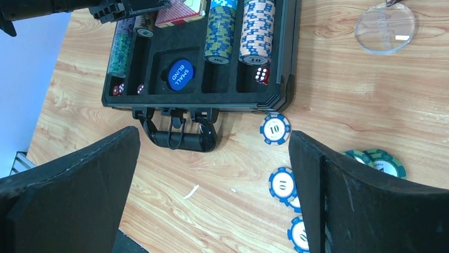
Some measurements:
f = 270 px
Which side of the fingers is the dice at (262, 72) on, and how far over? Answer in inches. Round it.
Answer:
Right: 2 inches
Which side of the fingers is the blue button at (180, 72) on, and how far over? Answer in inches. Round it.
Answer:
Left: 2 inches
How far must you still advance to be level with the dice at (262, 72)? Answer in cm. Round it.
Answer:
14 centimeters
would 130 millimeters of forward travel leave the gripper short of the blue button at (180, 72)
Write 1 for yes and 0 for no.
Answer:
1
